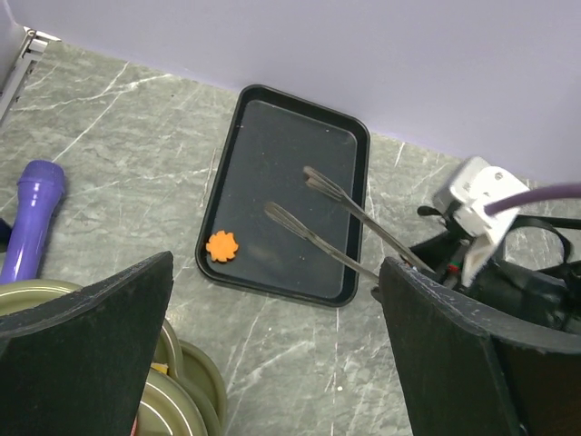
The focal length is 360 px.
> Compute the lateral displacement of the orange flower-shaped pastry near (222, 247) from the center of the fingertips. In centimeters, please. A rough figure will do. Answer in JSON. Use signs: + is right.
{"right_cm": -9}
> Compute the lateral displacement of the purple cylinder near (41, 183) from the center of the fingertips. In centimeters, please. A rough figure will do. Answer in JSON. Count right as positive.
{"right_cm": -30}
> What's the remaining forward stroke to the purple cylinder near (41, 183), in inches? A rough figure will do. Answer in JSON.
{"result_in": 9}
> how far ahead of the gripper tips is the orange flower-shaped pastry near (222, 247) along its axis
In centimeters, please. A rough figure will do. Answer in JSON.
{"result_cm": 21}
